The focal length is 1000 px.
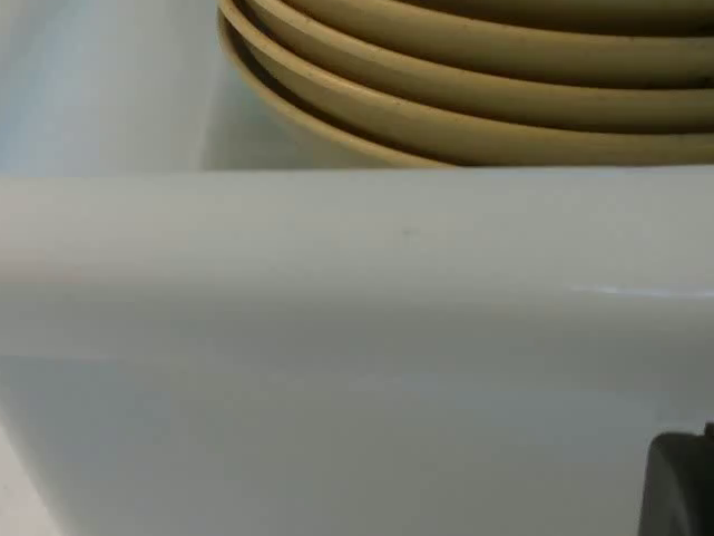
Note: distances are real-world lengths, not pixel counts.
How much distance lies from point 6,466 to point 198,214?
18.7 cm

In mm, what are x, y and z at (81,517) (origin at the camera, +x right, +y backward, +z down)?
(-54, -198, 49)

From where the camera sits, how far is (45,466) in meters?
0.186

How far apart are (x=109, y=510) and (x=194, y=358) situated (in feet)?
0.238

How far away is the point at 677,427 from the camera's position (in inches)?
5.59

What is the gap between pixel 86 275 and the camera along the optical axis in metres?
0.130

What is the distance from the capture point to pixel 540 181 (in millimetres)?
139

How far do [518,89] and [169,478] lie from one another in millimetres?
105

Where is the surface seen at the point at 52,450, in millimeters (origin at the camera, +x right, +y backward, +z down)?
(-55, -182, 33)

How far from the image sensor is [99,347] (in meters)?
0.137

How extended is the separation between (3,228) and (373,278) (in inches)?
1.97

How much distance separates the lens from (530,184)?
5.47 inches

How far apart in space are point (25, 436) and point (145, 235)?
0.065 metres

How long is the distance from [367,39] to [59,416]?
103 millimetres

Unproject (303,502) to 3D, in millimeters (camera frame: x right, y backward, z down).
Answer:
(-10, -183, 42)

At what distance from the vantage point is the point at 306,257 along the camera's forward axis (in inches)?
5.09

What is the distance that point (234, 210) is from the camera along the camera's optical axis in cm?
13.6

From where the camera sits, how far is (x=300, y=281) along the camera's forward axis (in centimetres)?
12.9
